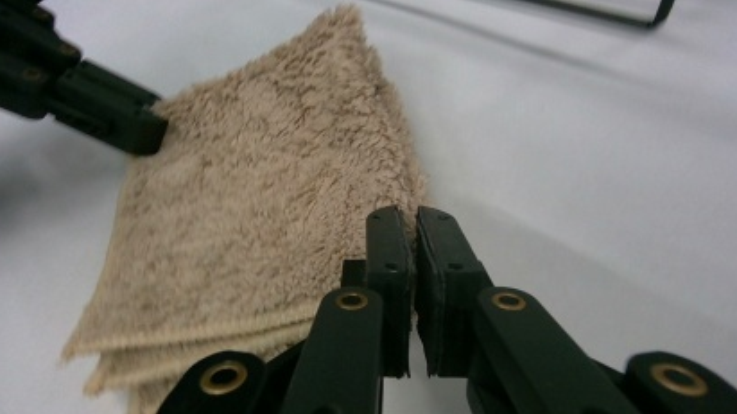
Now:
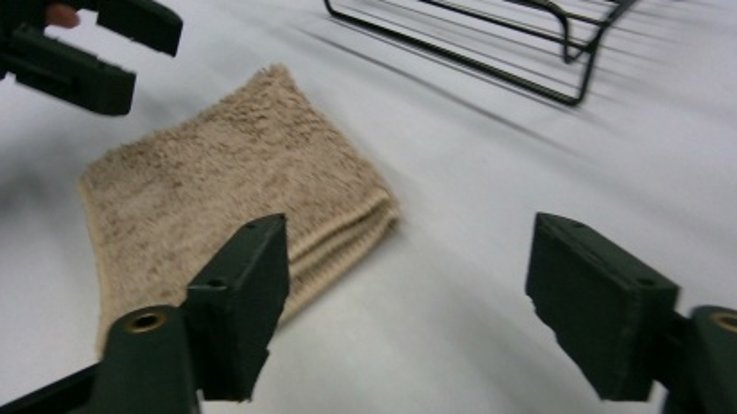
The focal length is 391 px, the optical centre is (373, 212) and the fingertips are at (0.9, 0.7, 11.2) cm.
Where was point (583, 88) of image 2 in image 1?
[666, 4]
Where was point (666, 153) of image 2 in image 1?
out of view
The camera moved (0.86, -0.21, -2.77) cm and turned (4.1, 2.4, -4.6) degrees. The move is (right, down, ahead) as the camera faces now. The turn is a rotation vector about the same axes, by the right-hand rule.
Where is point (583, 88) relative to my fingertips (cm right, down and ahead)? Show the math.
Match in image 1: (666, 4)
Lens distortion: small
Corrected for the turn = (666, 4) rotated by (-4.1, -2.4, 4.6) degrees = (646, 66)
Shift in x = 646 - 583 = 63 px
Pixels from centre = 646 - 373 = 273 px
Depth = (focal length * move right - pixels from centre * move ahead) / shift = (391 * 0.86 - 273 * (-2.77)) / 63 = (336.26 - (-756.21)) / 63 = 1092.47 / 63 = 17.3 cm
Right of the camera ~ 9.4 cm
Down from the camera ~ -5.6 cm
From the fingertips = (right, down, depth) - fingertips = (9.4, -5.6, 17.3) - (0.9, 0.7, 11.2) = (8.5, -6.3, 6.1) cm
Would closing now pinch that exact spot? no
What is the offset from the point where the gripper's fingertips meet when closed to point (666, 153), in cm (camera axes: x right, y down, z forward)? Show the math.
Match in image 1: out of view, so can't triangulate
Depth ~ 16.5 cm
Right of the camera = (x - centre x) * depth / focal length = (666 - 373) * 16.5 / 391 = 12.4 cm
Down from the camera = (y - centre y) * depth / focal length = (153 - 212) * 16.5 / 391 = -2.5 cm
From the fingertips = (right, down, depth) - fingertips = (12.4, -2.5, 16.5) - (0.9, 0.7, 11.2) = (11.5, -3.2, 5.3) cm
Would closing now pinch that exact spot? no
